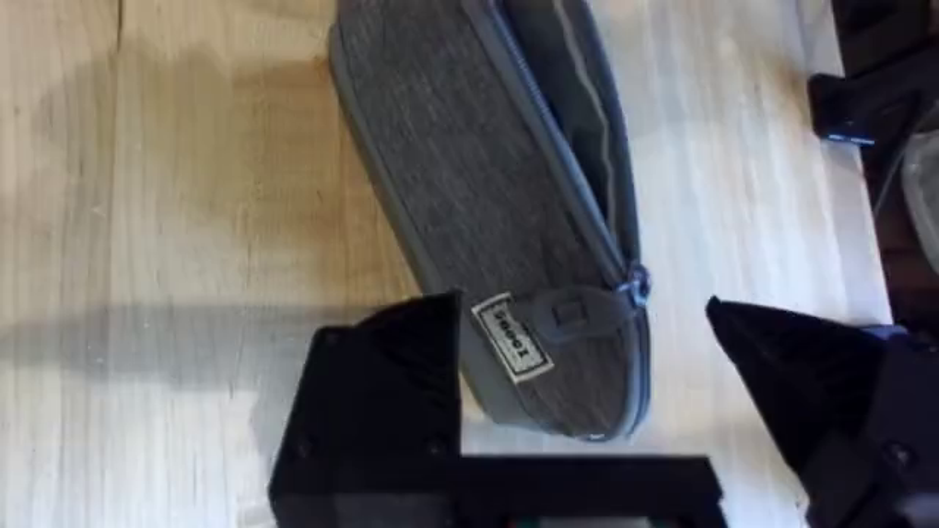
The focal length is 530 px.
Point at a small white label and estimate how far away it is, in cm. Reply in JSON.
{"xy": [525, 361], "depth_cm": 21.9}
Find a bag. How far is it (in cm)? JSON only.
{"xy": [474, 79], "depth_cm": 18.8}
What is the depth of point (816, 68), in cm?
37.5
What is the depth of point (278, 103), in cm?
24.9
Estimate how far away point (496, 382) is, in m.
0.235
